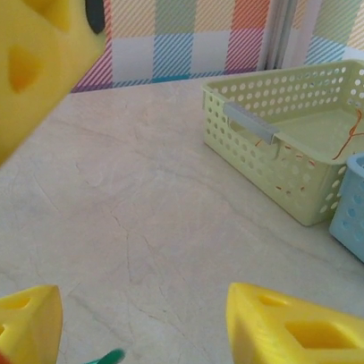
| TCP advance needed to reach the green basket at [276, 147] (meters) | 0.25 |
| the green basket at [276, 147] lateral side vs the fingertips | right |
